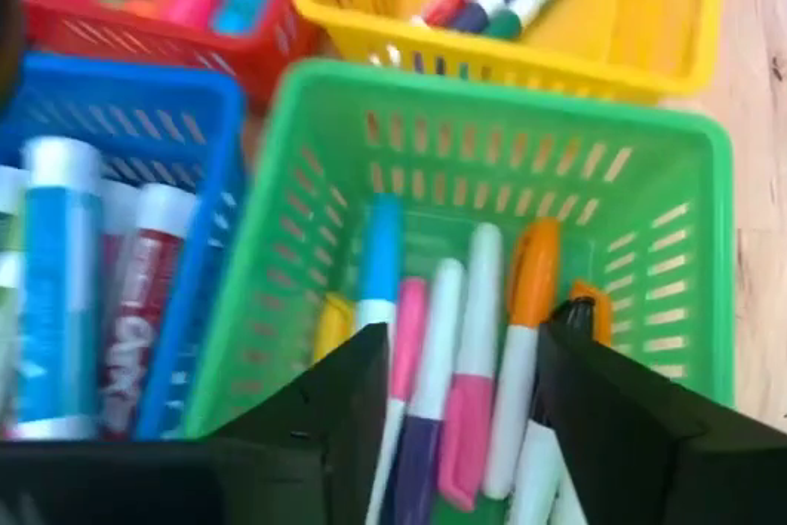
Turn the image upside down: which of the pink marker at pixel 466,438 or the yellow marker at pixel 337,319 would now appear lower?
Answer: The yellow marker.
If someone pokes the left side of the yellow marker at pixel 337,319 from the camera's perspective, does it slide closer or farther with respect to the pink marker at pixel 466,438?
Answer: Closer.
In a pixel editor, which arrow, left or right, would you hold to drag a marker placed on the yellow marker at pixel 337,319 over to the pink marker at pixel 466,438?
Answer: Right.
